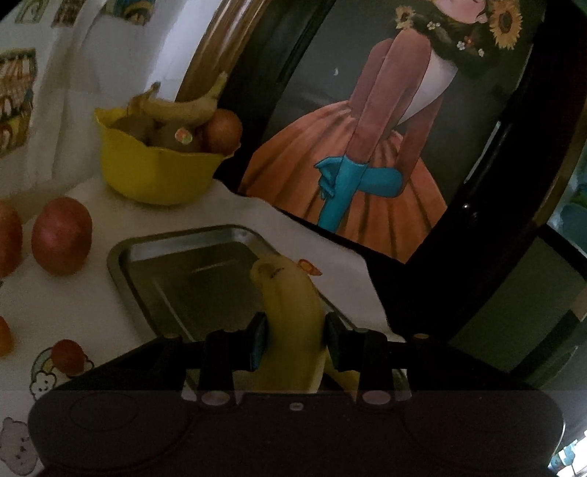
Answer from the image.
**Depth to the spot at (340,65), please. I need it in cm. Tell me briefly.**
The distance from the camera to the spot at (340,65) is 54.9 cm.

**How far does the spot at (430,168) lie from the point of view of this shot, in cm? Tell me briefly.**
The distance from the camera to the spot at (430,168) is 70.3 cm.

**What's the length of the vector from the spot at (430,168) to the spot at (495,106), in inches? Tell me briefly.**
Straight-line distance, the spot at (430,168) to the spot at (495,106): 13.0 in.

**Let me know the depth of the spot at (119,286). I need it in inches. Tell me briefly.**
The camera sees the spot at (119,286) at a depth of 7.9 in.

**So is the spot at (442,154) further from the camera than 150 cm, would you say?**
No

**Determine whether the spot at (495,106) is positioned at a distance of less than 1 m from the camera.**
Yes

